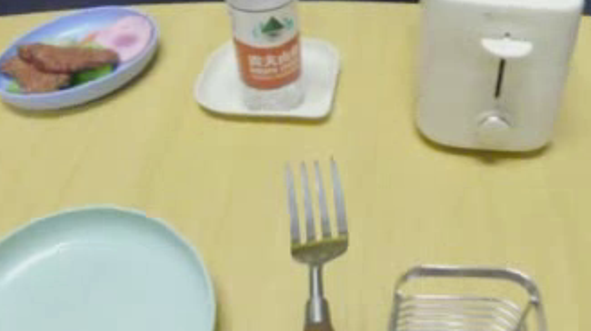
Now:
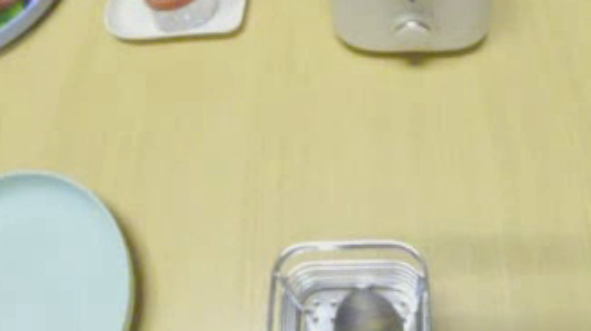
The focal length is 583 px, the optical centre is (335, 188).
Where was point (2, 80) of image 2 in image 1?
[83, 130]
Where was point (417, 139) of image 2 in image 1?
[492, 222]
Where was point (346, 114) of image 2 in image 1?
[427, 196]
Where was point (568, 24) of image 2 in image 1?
out of view
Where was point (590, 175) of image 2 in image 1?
out of view
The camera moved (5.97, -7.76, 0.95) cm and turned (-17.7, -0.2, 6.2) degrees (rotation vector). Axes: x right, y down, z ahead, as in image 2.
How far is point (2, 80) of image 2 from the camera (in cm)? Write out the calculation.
In image 1: (83, 130)
Lens distortion: too large to triangulate
Depth ~ 49.3 cm
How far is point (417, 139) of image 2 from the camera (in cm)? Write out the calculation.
In image 1: (492, 222)
Lens distortion: too large to triangulate
Depth ~ 42.0 cm
